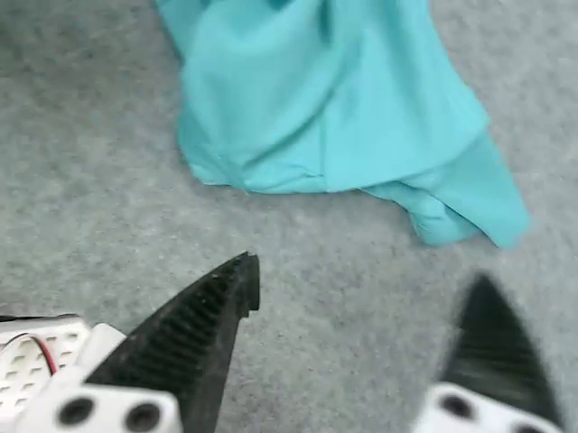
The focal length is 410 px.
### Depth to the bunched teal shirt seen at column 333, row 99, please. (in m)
That's 0.224 m.

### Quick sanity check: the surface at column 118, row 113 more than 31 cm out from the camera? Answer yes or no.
no

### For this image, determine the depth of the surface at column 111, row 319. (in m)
It's roughly 0.219 m from the lens.

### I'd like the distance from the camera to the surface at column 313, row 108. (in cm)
The depth is 21.7 cm.

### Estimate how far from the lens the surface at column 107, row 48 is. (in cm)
Maybe 19.8 cm.

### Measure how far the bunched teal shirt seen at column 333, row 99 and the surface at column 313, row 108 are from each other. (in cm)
Straight line: 1.5 cm.

